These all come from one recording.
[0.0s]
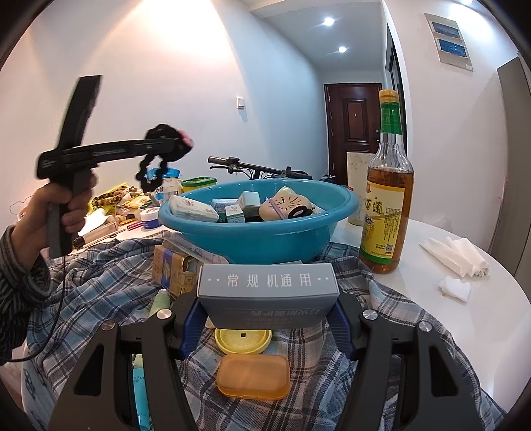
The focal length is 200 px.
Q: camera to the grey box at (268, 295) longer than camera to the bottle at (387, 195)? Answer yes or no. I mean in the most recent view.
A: No
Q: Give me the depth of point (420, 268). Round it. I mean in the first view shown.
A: 0.26 m
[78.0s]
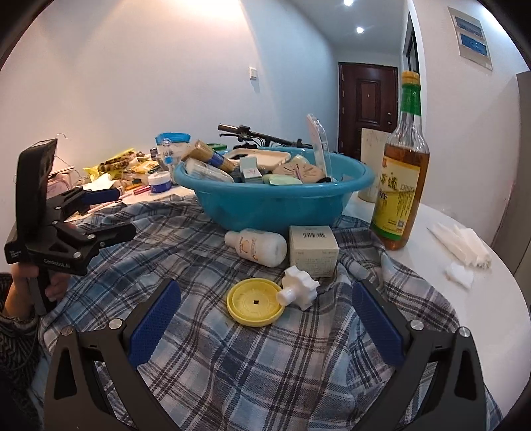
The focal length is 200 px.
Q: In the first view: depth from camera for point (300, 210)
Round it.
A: 0.25 m
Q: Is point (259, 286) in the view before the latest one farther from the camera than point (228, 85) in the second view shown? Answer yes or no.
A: No
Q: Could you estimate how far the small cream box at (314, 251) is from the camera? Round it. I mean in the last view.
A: 0.21 m
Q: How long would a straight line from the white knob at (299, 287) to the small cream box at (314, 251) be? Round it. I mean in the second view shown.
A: 0.05 m
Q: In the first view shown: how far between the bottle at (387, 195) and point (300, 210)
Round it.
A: 0.12 m
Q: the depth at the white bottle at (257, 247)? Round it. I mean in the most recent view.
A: 0.23 m
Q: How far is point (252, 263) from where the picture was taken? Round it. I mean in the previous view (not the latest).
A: 0.26 m
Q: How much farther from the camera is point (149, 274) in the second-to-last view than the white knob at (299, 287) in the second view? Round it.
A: 0.12 m
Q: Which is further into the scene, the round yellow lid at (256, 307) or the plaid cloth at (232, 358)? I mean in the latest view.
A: The round yellow lid
